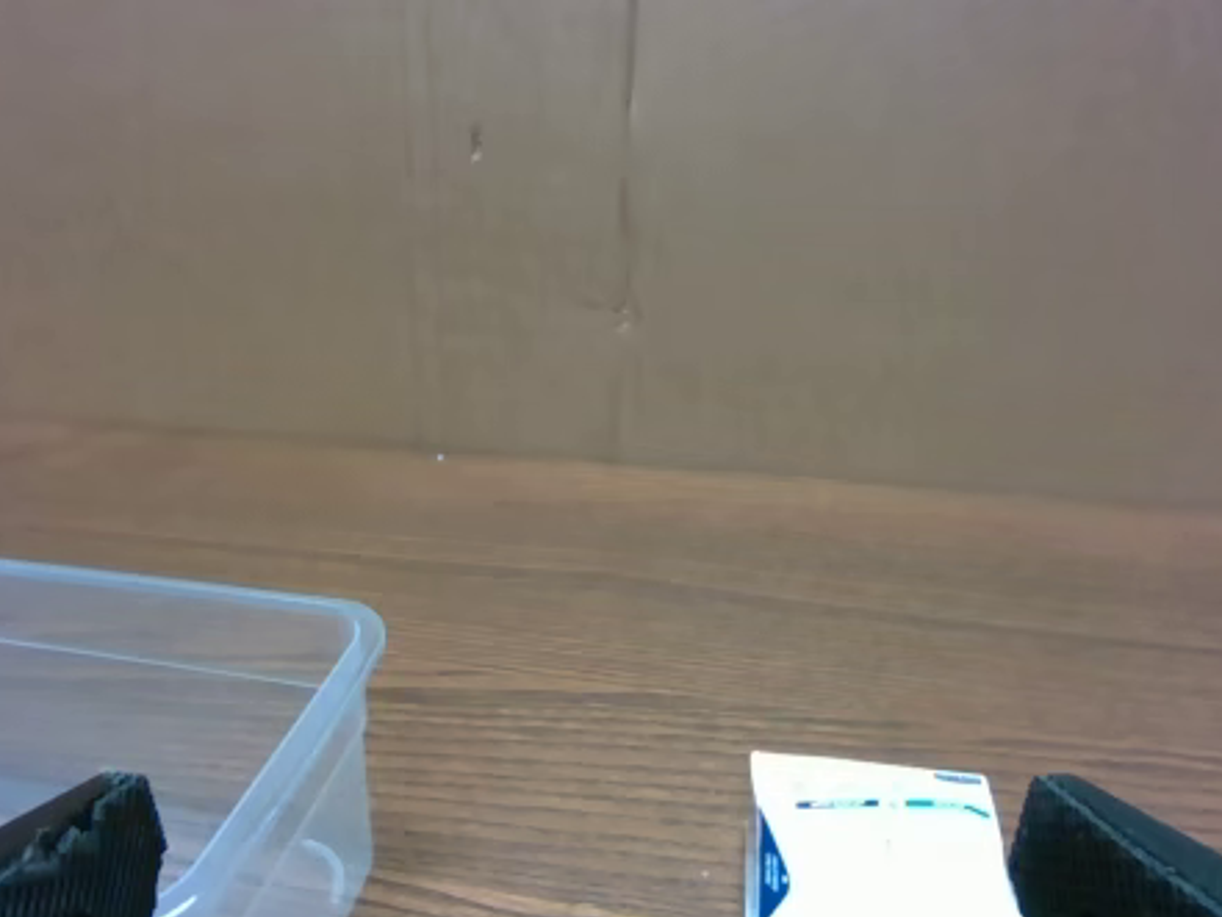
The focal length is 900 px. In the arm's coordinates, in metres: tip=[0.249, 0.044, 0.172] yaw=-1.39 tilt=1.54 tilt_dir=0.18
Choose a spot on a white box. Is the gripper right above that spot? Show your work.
White box: pixel (882, 874)
Where the gripper would land: below the image
Gap right in the image ~ 0.092 m
Gap up in the image ~ 0.125 m
Image right, in the arm's axes = (cos(yaw), sin(yaw)) = (cos(-1.39), sin(-1.39)) = (0.180, -0.984)
Image up, in the arm's axes = (-sin(yaw), cos(yaw)) = (0.984, 0.180)
Move = gap right * image right + gap up * image up = 0.092 * (0.180, -0.984) + 0.125 * (0.984, 0.180) = (0.140, -0.068) m
Target = tip + move = (0.249, 0.044) + (0.140, -0.068) = (0.389, -0.024) m
Distance to move = sqrt(0.140**2 + (-0.068)**2) = 0.156 m
Lined up (within 0.02 m)? 0.156 >= 0.02, so no
